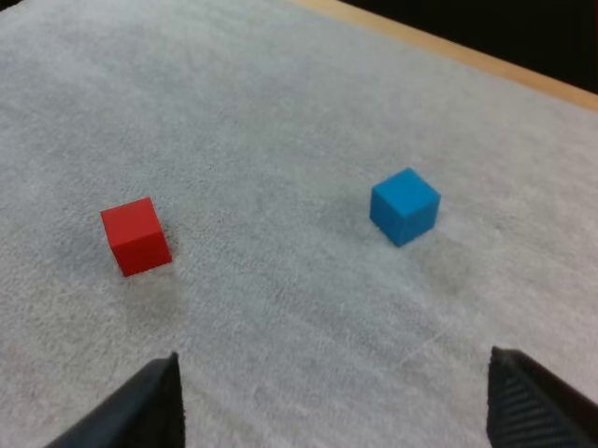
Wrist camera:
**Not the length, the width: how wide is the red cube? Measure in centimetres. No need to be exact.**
4

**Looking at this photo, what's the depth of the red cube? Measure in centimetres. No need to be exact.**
43

